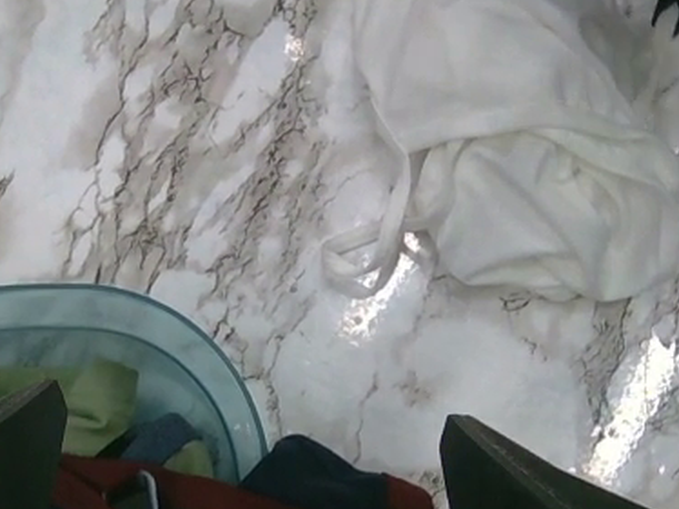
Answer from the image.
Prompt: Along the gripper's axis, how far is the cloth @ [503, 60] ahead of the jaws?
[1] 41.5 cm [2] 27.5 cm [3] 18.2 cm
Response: [3]

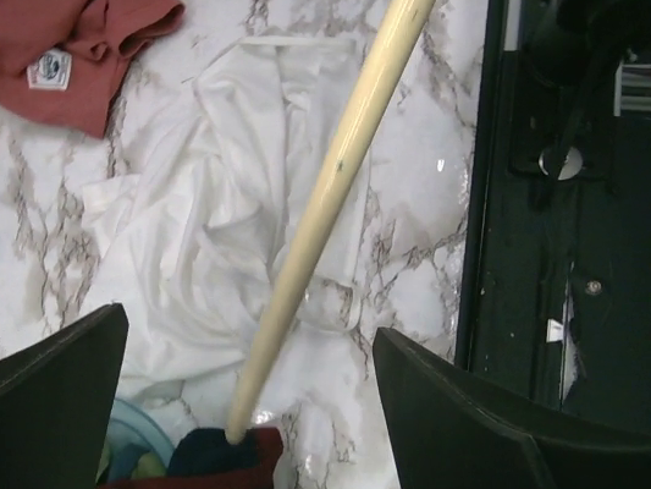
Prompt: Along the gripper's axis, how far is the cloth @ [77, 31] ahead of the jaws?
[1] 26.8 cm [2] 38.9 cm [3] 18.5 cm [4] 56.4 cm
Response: [2]

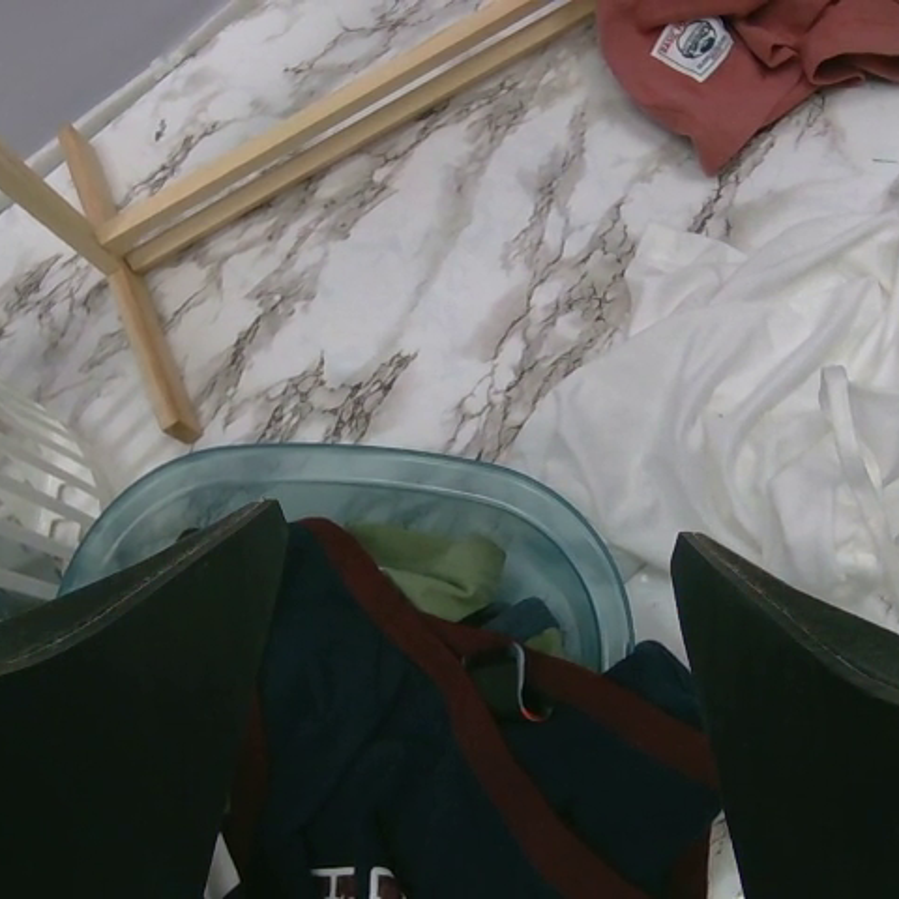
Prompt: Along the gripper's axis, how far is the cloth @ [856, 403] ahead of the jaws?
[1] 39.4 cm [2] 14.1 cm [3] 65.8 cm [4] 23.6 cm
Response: [2]

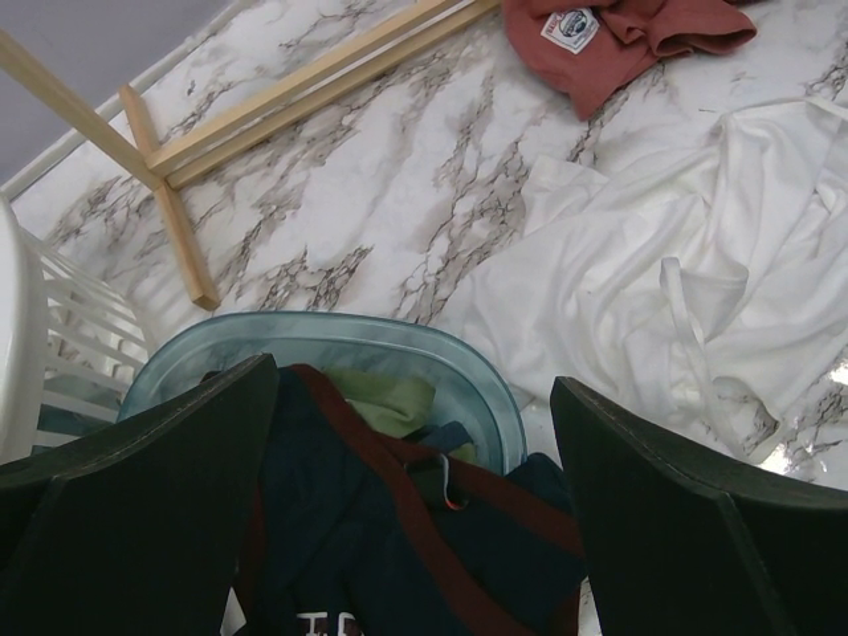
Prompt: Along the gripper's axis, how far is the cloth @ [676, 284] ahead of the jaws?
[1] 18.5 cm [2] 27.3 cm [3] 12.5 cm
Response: [3]

